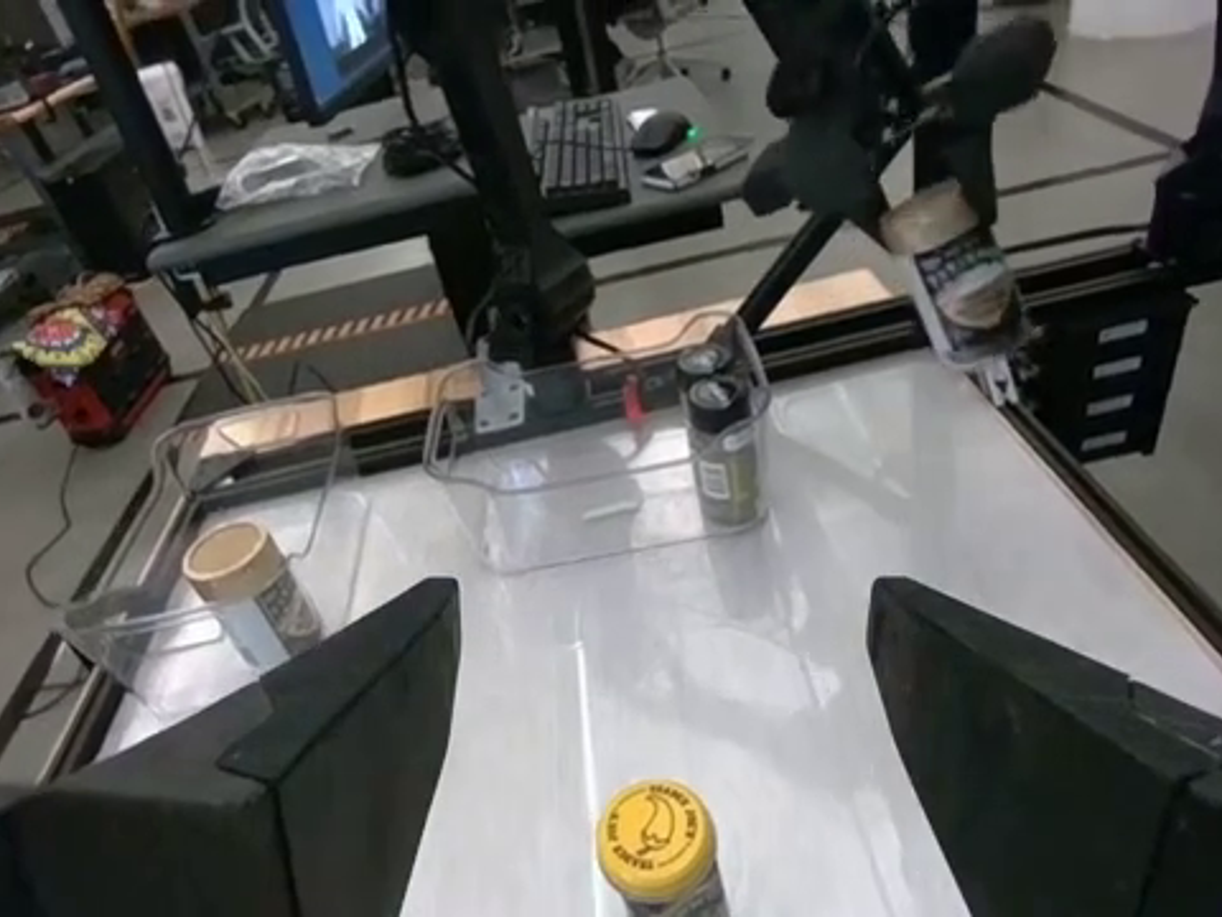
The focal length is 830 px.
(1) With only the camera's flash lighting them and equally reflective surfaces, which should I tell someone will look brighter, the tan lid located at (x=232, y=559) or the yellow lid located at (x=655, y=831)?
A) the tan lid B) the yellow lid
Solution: B
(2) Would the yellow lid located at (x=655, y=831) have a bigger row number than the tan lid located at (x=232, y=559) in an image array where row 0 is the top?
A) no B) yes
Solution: B
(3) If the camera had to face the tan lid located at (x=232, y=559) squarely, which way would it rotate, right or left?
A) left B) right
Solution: A
